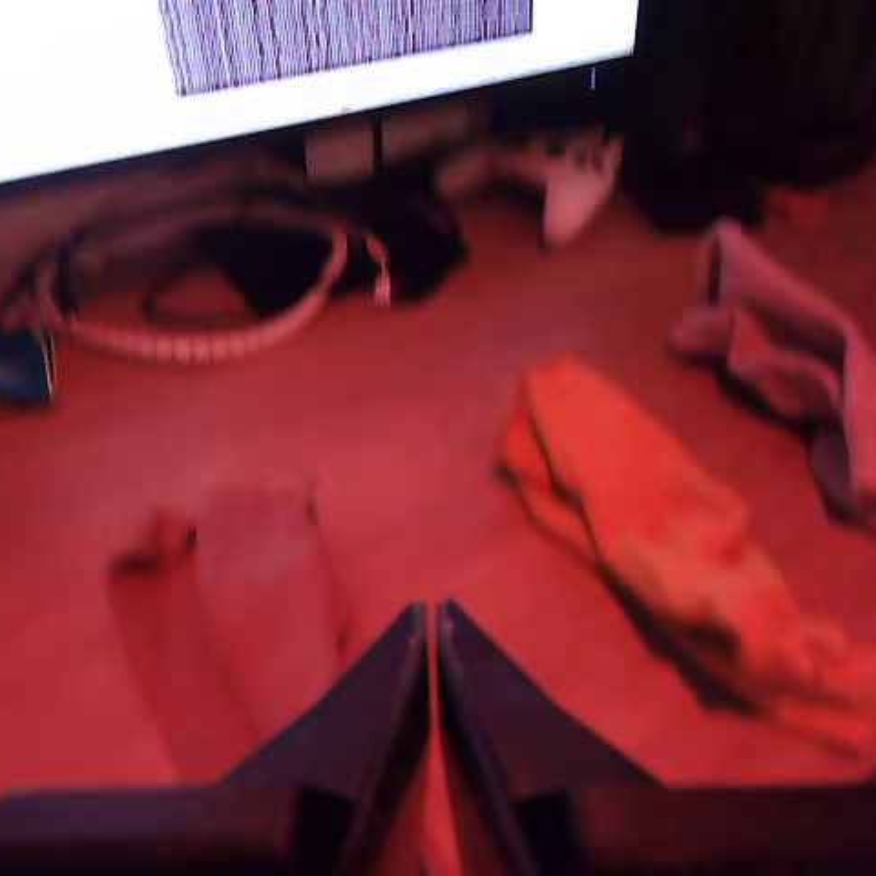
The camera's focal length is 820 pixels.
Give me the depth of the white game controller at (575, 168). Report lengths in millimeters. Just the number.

648

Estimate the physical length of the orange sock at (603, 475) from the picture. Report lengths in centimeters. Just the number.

22.5

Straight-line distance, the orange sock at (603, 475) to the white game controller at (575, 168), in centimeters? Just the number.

33.1

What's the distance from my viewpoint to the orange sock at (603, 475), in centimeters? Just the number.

41.4

